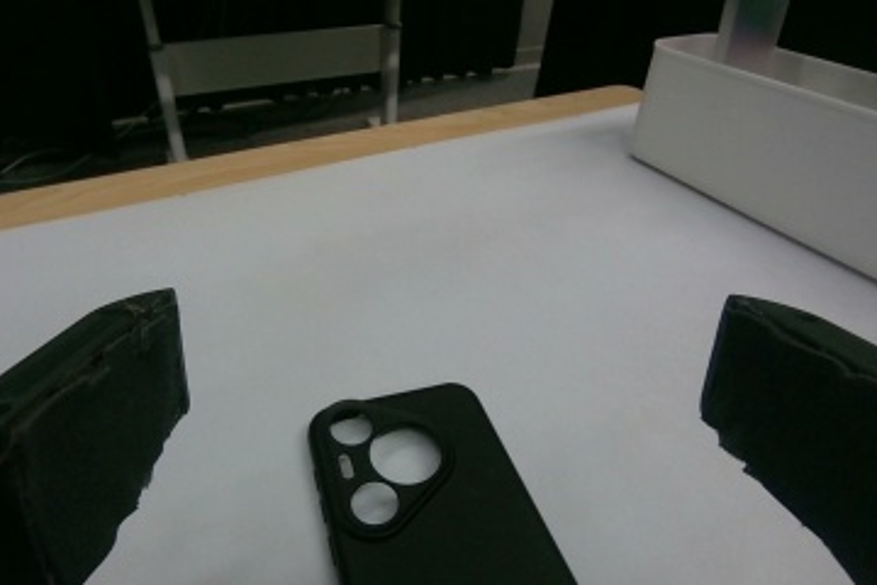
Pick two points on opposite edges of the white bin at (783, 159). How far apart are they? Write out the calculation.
Real span: about 13.4 cm
Edges: (756, 221), (836, 65)
Apparent span = sqrt((836 - 756)^2 + (221 - 65)^2) = 175 px
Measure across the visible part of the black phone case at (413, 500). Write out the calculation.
Real span: about 7.7 cm
Edges: (322, 516), (523, 481)
Apparent span = sqrt((523 - 322)^2 + (516 - 481)^2) = 204 px
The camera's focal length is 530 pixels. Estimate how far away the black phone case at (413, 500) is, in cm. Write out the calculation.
Distance from the camera = focal length * real span / apparent span = 530 * 7.7 / 204 = 20.0 cm
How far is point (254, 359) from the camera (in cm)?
25.8
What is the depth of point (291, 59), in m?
1.66
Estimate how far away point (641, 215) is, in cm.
39.0
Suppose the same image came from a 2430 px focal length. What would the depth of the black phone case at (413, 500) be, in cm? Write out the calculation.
Distance from the camera = focal length * real span / apparent span = 2430 * 7.7 / 204 = 91.7 cm
